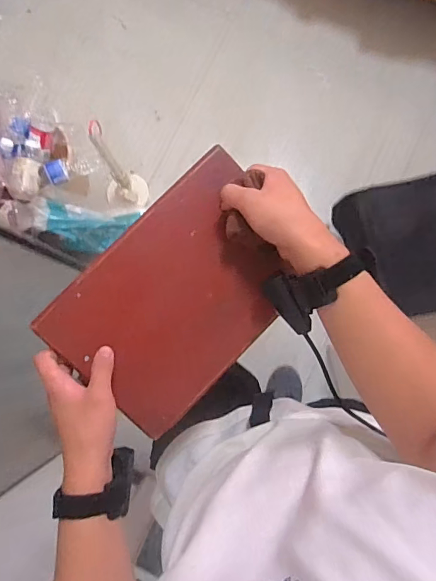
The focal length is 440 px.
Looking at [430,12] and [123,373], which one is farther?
[430,12]

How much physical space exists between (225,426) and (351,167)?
1.213 meters

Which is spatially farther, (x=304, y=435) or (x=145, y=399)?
(x=145, y=399)

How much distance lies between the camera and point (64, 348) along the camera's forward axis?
474 millimetres

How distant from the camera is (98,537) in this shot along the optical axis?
41.8cm

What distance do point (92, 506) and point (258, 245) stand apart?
31.8 cm

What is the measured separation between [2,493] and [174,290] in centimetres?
51.5

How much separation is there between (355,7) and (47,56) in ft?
3.369

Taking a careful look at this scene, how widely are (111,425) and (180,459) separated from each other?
0.659ft

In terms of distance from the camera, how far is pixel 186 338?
0.519m

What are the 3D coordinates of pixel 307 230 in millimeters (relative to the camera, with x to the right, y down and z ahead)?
(86, -58, 427)

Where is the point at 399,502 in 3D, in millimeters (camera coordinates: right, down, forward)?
(111, 130, 272)

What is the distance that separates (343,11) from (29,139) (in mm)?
1067

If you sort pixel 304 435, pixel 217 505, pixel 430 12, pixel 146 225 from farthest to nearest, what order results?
pixel 430 12, pixel 146 225, pixel 304 435, pixel 217 505

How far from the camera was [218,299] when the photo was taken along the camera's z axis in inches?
20.45

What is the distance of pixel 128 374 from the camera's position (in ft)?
1.644

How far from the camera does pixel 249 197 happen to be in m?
0.445

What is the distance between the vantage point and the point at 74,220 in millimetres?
1246

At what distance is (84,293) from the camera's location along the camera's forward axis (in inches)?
19.00

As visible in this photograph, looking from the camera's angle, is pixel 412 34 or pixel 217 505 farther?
pixel 412 34

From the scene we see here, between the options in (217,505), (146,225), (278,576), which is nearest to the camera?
(278,576)

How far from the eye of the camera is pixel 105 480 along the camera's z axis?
43.5 cm

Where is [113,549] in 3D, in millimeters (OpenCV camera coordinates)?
(-101, 248, 426)
